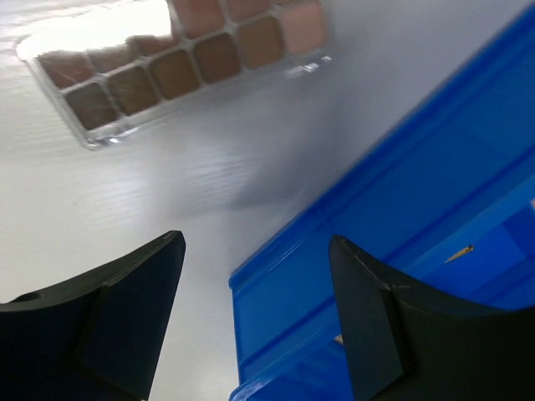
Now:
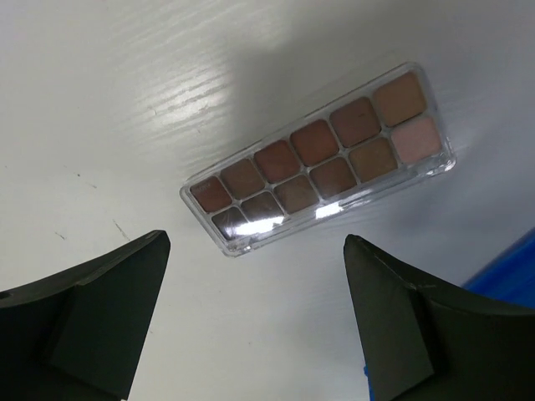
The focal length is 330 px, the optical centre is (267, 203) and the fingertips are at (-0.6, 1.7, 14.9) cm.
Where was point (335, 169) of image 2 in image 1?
[220, 47]
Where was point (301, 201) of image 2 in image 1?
[180, 84]
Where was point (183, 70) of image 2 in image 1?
out of view
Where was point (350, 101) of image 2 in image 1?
out of view
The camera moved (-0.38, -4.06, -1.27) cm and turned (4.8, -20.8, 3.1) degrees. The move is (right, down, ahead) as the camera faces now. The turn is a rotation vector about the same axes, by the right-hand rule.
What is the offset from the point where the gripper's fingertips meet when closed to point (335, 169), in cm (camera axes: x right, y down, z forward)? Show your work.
Same point in image 1: (220, 47)
Lens distortion: small
Corrected for the turn = (220, 47) rotated by (-4.8, 20.8, -3.1) degrees = (333, 78)
Disparity in y = 78 - 169 = -91 px
Pixels from centre = 78 - 203 = -125 px
Depth = (focal length · move down - pixels from centre · move ahead) / disparity = (330 · (-4.06) - (-125) · (-1.27)) / (-91) = (-1339.8 - 158.75) / (-91) = -1498.55 / (-91) = 16.5 cm
Right of the camera = (x - centre x) · depth / focal length = (335 - 267) · 16.5 / 330 = 3.4 cm
Down from the camera = (y - centre y) · depth / focal length = (169 - 203) · 16.5 / 330 = -1.7 cm
From the fingertips = (right, down, depth) - fingertips = (3.4, -1.7, 16.5) - (-0.6, 1.7, 14.9) = (4.0, -3.4, 1.6) cm
Between the fingers? no
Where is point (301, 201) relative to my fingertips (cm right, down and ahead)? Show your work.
Same point in image 1: (180, 84)
Lens distortion: small
Corrected for the turn = (180, 84) rotated by (-4.8, 20.8, -3.1) degrees = (297, 119)
Disparity in y = 119 - 201 = -82 px
Pixels from centre = 119 - 203 = -84 px
Depth = (focal length · move down - pixels from centre · move ahead) / disparity = (330 · (-4.06) - (-84) · (-1.27)) / (-82) = (-1339.8 - 106.68) / (-82) = -1446.48 / (-82) = 17.6 cm
Right of the camera = (x - centre x) · depth / focal length = (301 - 267) · 17.6 / 330 = 1.8 cm
Down from the camera = (y - centre y) · depth / focal length = (201 - 203) · 17.6 / 330 = -0.1 cm
From the fingertips = (right, down, depth) - fingertips = (1.8, -0.1, 17.6) - (-0.6, 1.7, 14.9) = (2.4, -1.8, 2.7) cm
Between the fingers? no
